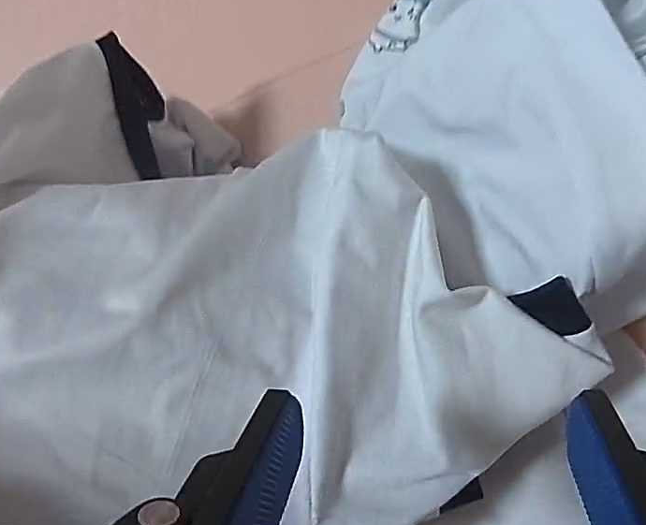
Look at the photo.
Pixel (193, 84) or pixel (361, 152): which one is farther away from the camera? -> pixel (193, 84)
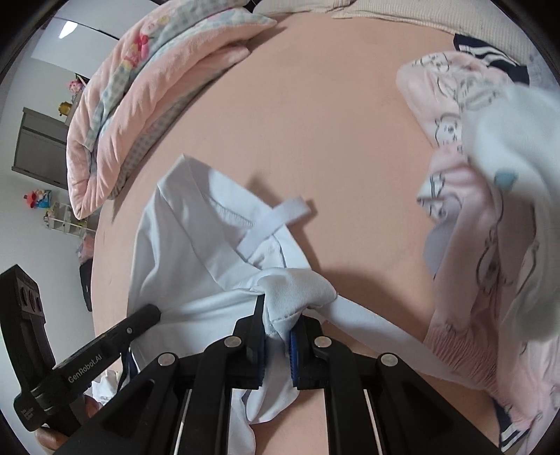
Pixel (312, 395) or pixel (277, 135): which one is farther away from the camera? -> pixel (277, 135)
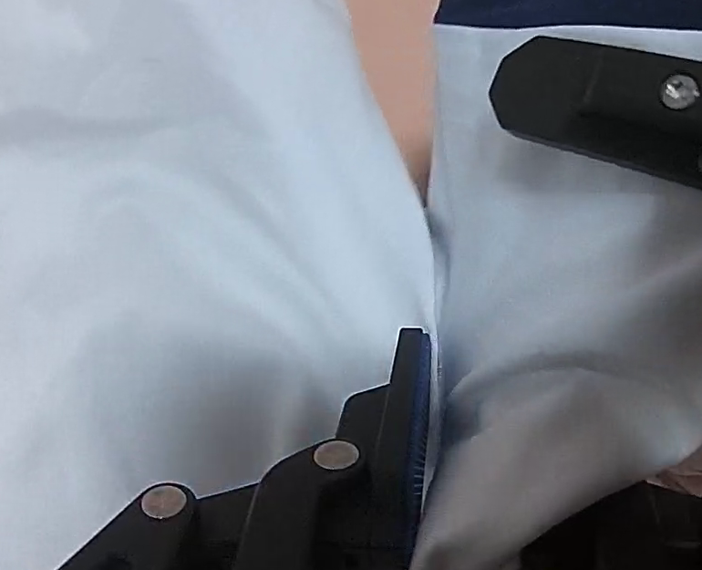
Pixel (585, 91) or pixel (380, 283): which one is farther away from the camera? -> pixel (380, 283)
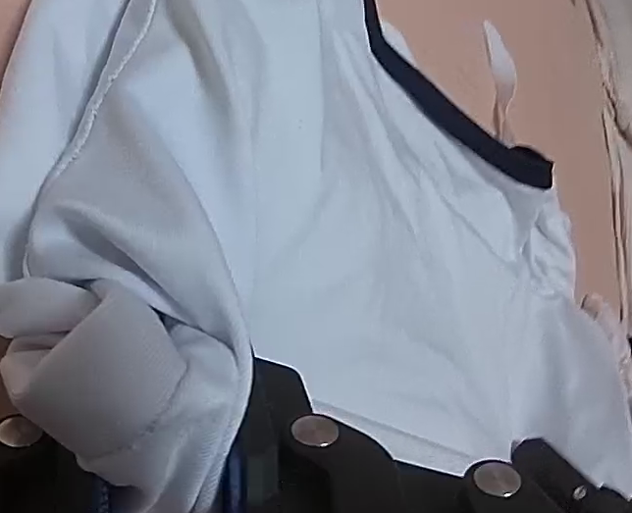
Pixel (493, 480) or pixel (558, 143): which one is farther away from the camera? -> pixel (558, 143)
